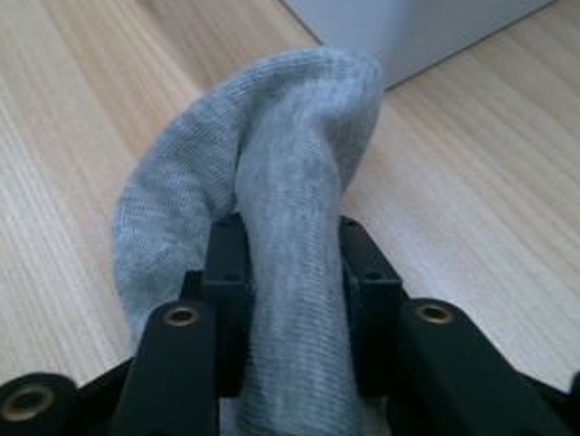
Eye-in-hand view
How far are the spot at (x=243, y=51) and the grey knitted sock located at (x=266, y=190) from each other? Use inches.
4.0 in
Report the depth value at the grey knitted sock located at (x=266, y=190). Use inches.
3.4 in
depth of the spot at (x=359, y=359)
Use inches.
3.1 in
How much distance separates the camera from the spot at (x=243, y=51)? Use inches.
6.5 in
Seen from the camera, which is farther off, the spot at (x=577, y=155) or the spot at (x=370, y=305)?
the spot at (x=577, y=155)
